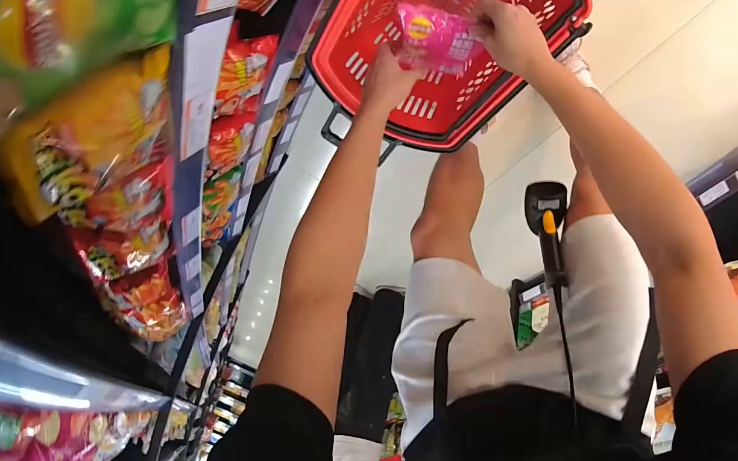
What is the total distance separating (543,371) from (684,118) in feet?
2.780

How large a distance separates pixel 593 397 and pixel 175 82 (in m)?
0.570

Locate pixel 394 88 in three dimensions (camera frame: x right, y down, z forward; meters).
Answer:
(0.030, -0.193, 0.479)

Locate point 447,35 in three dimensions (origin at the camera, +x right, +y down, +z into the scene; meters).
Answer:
(0.093, -0.259, 0.437)

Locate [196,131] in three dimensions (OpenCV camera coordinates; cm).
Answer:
(-19.3, -10.3, 36.4)

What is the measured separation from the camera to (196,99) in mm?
320

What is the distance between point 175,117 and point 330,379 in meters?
0.280

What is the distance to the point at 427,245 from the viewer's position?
637 mm

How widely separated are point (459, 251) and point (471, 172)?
22.0cm

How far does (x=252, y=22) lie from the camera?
19.99 inches

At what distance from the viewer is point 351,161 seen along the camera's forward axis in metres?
0.427

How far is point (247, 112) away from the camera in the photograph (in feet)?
2.003

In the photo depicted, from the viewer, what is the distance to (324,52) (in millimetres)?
602

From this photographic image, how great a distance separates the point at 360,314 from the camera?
5.796 ft

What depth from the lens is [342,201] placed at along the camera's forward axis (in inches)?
15.89

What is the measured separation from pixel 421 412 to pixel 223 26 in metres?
0.542

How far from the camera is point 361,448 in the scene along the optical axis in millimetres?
1284
